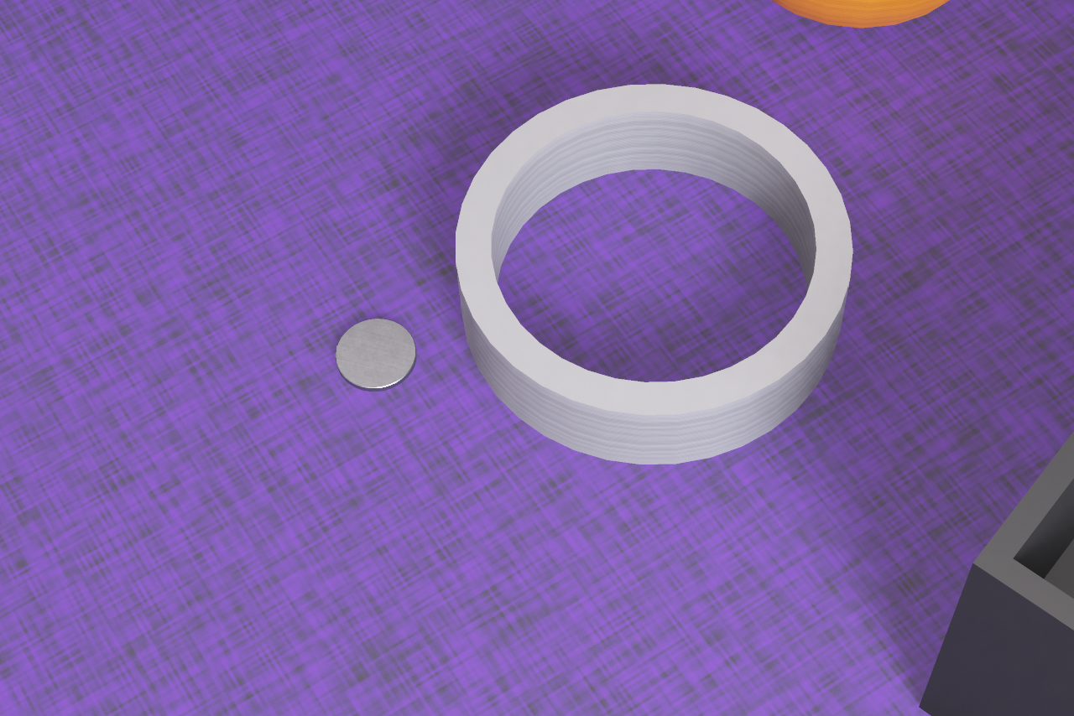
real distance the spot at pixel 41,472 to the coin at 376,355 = 3.3 in
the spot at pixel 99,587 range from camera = 17.9 in
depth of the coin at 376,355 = 19.0 in
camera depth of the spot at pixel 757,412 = 18.0 in
